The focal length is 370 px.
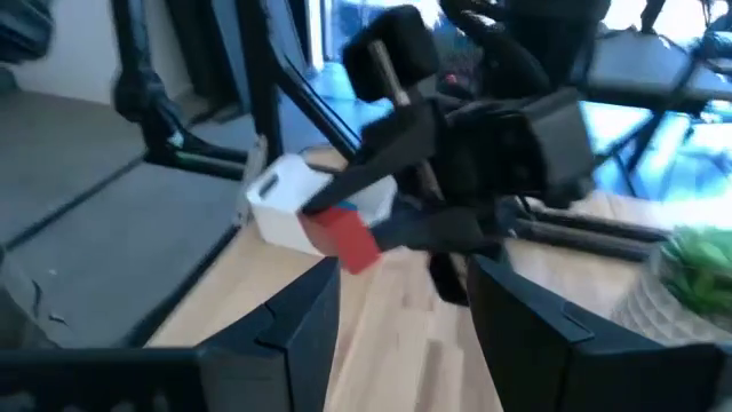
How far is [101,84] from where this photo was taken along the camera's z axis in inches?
108.64

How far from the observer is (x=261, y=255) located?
1.799 feet

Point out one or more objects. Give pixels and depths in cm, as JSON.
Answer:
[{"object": "red block", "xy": [348, 238], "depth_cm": 18.2}]

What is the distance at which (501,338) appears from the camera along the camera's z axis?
0.274 ft

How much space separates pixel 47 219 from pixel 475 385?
2231 millimetres

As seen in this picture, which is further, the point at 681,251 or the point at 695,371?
the point at 681,251

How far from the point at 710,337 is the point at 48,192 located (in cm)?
264.0

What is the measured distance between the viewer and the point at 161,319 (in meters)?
0.455

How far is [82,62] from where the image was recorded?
2670 mm

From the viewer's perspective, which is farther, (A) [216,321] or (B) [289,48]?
(B) [289,48]

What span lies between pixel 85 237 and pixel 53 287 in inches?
11.93

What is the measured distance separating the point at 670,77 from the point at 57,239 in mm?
2363

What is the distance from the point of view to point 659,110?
0.815m

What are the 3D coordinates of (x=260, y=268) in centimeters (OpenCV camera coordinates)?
(-16.0, 8.7, 53.0)

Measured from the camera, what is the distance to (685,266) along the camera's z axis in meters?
0.371

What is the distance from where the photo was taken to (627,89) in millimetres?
821

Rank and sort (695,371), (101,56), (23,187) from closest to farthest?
(695,371)
(23,187)
(101,56)

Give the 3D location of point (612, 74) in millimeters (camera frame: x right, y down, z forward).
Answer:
(543, -300, 831)
